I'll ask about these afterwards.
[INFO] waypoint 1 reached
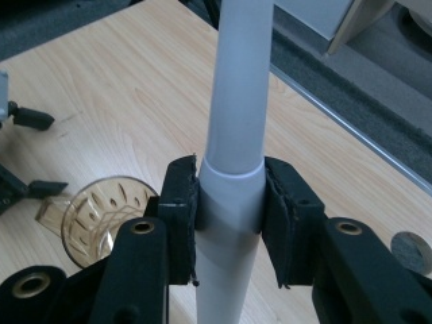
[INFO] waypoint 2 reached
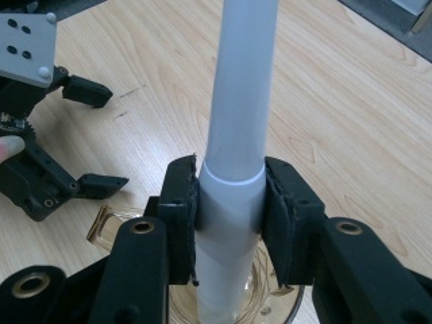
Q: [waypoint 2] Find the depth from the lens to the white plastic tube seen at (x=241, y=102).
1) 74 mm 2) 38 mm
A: 1
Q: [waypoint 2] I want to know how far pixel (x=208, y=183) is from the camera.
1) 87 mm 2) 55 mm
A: 1
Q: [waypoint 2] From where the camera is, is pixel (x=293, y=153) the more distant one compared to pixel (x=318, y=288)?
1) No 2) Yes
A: 2
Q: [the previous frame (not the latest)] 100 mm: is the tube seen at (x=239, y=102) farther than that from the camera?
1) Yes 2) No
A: 2
